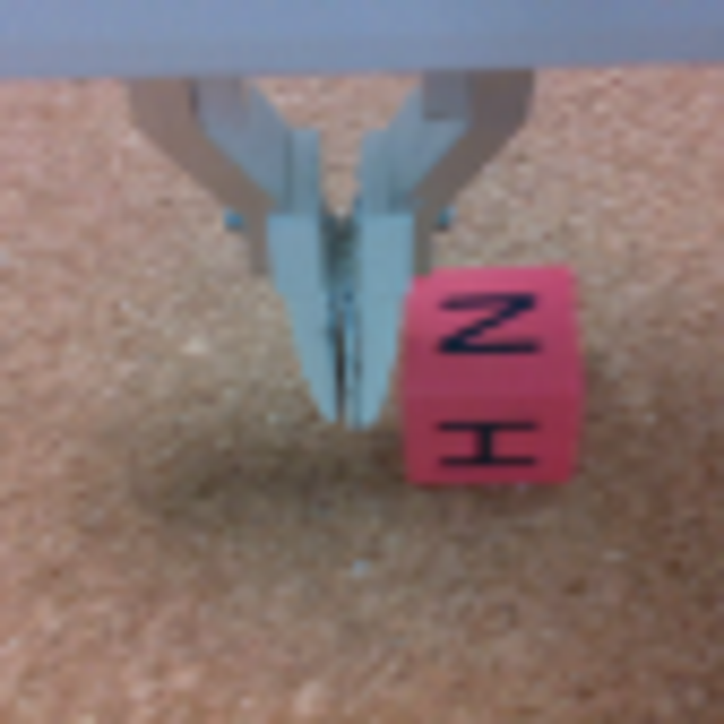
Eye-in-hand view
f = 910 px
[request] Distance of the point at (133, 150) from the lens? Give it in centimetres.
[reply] 28.5 cm
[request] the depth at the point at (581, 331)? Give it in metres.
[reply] 0.225 m
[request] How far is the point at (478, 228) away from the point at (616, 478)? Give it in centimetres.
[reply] 8.5 cm
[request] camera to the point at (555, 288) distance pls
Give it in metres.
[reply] 0.187 m
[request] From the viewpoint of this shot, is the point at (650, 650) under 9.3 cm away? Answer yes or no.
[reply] no
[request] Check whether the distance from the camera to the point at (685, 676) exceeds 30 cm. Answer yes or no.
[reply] no
